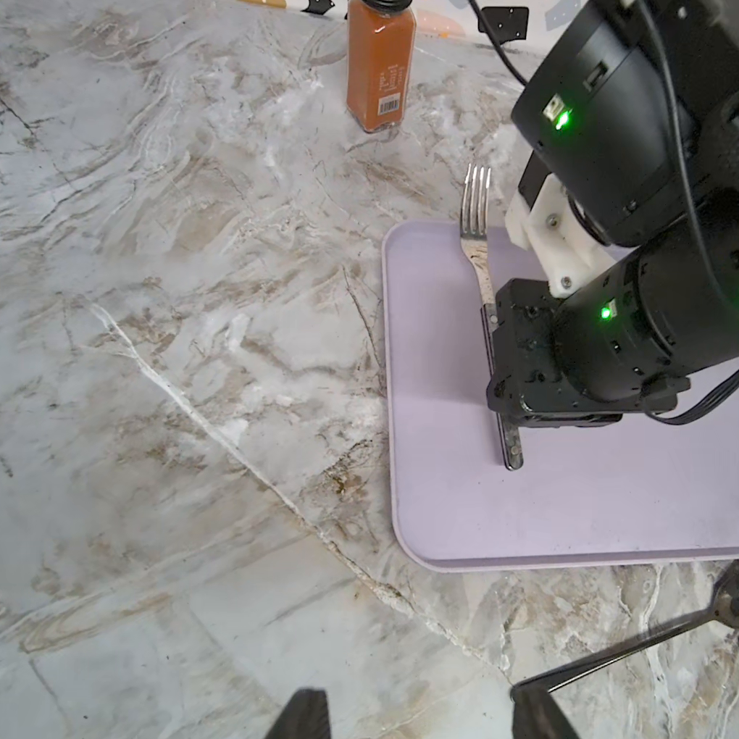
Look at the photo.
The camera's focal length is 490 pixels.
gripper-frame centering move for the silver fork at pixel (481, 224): 4.3 centimeters to the right, 4.7 centimeters up
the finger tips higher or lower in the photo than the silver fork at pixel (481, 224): lower
